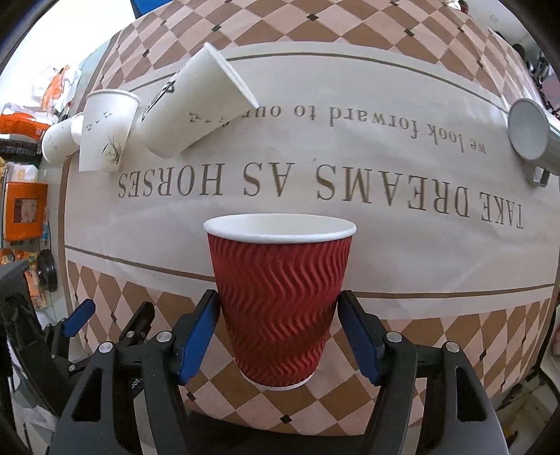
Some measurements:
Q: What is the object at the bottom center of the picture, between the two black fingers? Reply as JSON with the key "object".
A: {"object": "red ribbed cup"}
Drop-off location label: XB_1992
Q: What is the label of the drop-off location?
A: XB_1992
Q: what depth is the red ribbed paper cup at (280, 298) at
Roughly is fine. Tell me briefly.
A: About 9 cm.
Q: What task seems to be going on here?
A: Picking up or placing a cup
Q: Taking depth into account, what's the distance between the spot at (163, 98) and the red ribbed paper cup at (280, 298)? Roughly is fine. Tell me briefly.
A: Somewhere around 16 cm.
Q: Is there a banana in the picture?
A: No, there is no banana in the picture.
